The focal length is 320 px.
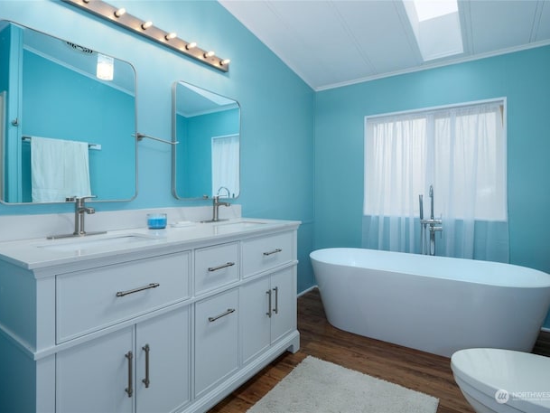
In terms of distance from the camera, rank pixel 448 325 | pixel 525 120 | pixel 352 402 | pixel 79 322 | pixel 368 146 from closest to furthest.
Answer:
pixel 79 322, pixel 352 402, pixel 448 325, pixel 525 120, pixel 368 146

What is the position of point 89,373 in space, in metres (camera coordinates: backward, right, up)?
(-1.12, -0.65, -0.58)

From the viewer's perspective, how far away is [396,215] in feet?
10.8

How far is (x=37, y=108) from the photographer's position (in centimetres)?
145

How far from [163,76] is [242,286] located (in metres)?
1.41

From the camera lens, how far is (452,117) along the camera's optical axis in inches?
118

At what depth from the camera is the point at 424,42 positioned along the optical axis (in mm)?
2866

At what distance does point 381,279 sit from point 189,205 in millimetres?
1507

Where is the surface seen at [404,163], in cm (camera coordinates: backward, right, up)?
(-325, 131, 44)

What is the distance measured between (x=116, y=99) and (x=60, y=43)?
0.34 meters

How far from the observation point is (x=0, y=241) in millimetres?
1347

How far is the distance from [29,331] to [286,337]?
1.56 metres

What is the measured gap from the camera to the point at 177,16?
2.14 m

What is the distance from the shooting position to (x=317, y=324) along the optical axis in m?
2.78

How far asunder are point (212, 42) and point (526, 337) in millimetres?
2939

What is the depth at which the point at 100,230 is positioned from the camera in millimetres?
1683

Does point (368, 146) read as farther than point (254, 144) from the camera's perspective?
Yes

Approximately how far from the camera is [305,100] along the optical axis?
143 inches

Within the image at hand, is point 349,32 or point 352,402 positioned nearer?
point 352,402

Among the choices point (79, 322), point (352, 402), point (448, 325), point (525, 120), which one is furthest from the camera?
point (525, 120)

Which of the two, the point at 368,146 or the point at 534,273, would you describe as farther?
the point at 368,146

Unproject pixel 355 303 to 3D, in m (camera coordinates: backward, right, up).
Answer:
(-2.54, 0.64, -0.77)

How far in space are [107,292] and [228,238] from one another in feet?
2.12
